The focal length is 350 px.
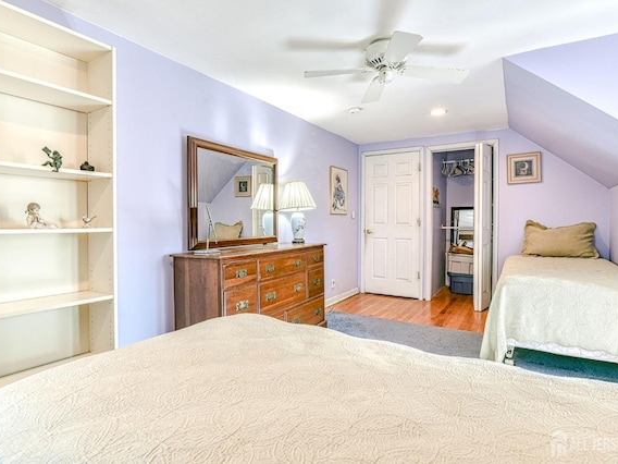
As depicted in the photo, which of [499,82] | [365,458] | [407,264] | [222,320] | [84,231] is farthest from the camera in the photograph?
[407,264]

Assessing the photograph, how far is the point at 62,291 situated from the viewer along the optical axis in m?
1.97

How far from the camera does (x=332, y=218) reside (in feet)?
15.2

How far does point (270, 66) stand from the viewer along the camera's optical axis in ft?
8.72

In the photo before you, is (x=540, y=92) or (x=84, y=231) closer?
(x=84, y=231)

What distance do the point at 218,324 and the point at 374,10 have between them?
6.00ft

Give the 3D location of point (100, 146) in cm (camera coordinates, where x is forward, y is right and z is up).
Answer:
(198, -117, 48)

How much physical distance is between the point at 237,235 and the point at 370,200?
8.97 ft

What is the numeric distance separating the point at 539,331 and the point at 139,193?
2901 mm

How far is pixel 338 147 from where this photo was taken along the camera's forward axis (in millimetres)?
4776

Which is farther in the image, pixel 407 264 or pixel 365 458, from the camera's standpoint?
pixel 407 264

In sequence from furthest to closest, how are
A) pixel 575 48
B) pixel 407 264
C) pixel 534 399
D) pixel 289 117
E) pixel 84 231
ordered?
pixel 407 264 → pixel 289 117 → pixel 575 48 → pixel 84 231 → pixel 534 399

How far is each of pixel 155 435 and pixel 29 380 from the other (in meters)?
0.52

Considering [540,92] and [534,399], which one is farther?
[540,92]

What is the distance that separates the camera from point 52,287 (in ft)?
6.34

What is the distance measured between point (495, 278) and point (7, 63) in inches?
195

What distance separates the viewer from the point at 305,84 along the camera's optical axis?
2.98 m

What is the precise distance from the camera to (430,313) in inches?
164

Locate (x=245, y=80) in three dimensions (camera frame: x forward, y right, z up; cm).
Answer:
(293, -53, 128)

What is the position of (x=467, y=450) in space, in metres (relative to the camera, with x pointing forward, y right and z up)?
(0.62, 0.29, -0.40)

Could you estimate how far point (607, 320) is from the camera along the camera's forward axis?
2179 mm

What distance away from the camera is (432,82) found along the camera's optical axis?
2876 mm

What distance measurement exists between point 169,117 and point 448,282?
483 centimetres
